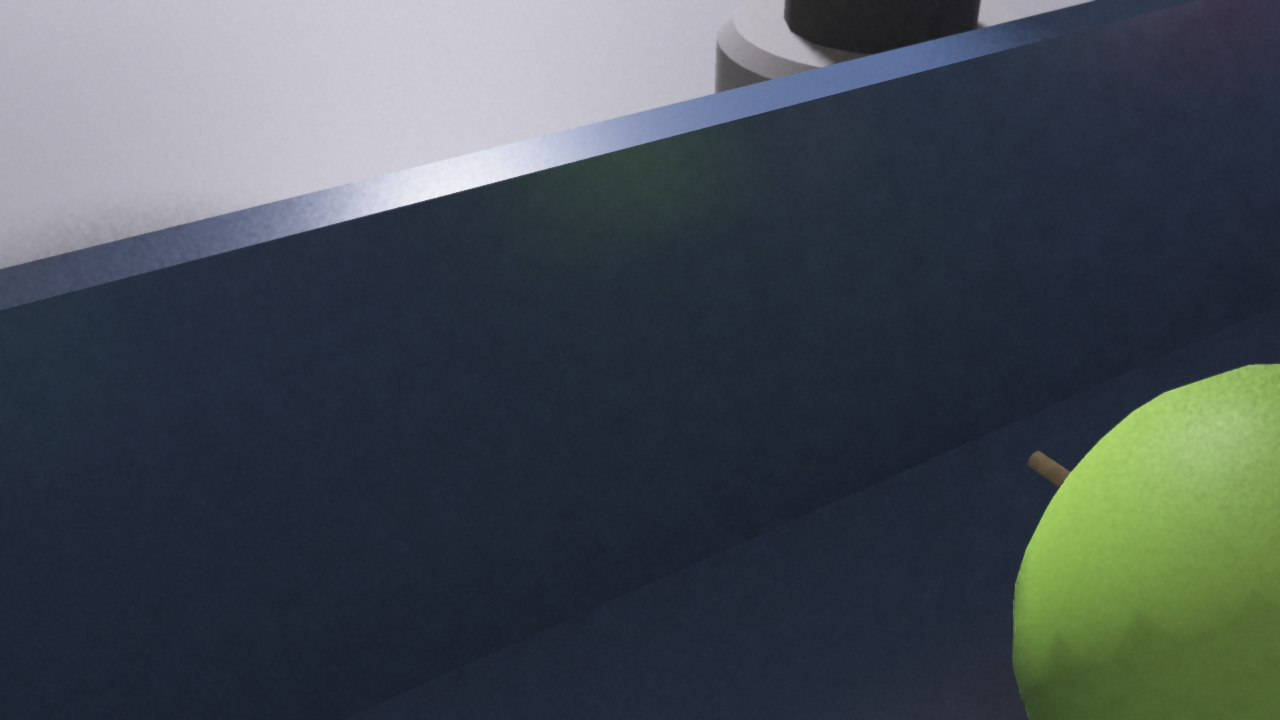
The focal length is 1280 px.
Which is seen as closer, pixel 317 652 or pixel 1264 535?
pixel 1264 535

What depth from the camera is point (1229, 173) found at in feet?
0.75

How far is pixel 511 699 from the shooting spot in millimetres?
175

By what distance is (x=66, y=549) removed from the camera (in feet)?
0.45

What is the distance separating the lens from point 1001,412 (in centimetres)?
22.5

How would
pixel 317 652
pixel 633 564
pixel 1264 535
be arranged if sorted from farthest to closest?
1. pixel 633 564
2. pixel 317 652
3. pixel 1264 535

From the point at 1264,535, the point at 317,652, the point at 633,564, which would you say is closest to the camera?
the point at 1264,535

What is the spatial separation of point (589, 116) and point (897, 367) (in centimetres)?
17.5

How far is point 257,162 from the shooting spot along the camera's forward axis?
0.33 m

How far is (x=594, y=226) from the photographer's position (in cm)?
15.6

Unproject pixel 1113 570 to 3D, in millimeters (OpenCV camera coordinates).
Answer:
(48, 21, 129)

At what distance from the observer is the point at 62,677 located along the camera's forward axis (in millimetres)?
145

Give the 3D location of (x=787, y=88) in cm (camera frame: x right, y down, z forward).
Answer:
(1.9, -3.6, 16.9)

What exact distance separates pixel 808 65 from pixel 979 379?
0.337 feet

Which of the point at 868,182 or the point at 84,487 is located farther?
the point at 868,182

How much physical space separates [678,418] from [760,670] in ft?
0.12

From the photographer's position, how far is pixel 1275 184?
0.24 m

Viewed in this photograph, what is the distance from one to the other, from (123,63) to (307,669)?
283 mm

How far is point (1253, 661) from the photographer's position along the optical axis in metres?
0.12

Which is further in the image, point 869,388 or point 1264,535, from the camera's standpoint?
point 869,388

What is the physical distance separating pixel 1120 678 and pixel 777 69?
7.64 inches

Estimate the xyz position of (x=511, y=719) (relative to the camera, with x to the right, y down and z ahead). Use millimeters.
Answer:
(-17, 48, 172)

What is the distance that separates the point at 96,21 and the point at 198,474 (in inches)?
13.09
